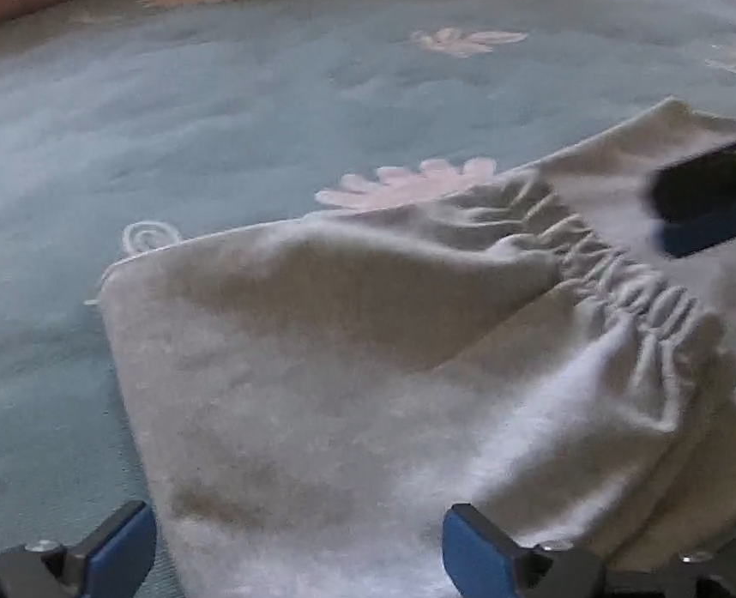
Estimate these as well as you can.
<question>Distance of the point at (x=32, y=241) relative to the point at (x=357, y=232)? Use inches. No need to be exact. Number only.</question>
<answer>7</answer>
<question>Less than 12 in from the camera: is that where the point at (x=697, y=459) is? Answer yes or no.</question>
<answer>yes</answer>
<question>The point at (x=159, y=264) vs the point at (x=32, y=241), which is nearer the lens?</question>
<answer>point at (x=159, y=264)</answer>
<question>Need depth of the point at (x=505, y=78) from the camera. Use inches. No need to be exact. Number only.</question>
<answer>19</answer>
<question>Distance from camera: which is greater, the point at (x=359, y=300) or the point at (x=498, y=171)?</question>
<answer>point at (x=498, y=171)</answer>
